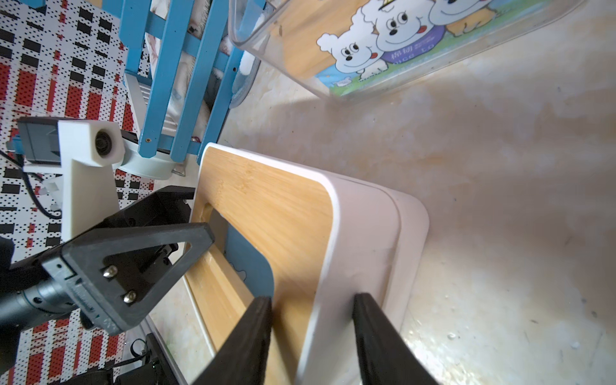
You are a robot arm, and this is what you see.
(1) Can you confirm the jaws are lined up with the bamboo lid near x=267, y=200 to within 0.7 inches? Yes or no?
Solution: No
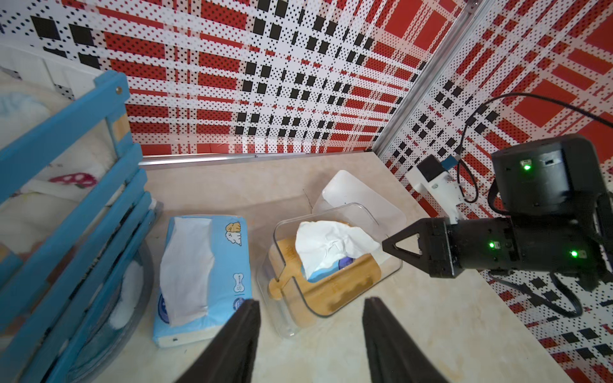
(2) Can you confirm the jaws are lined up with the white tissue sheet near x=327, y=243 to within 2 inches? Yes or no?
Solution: No
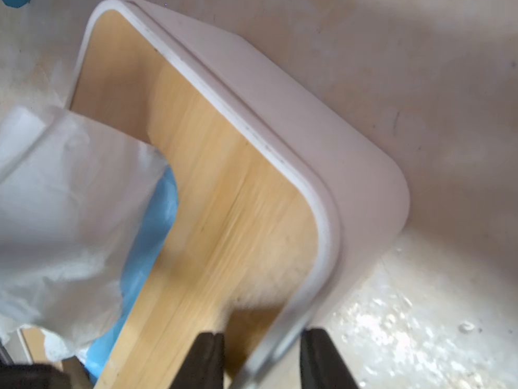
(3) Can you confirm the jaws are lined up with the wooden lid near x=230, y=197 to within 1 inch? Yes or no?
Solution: No
